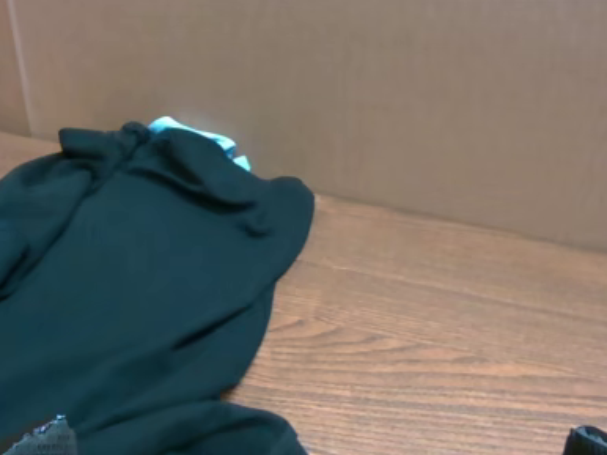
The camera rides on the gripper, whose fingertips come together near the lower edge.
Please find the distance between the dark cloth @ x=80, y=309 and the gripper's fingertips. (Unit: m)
0.305
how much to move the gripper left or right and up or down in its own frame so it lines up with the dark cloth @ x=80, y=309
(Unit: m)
left: 0.166, down: 0.111
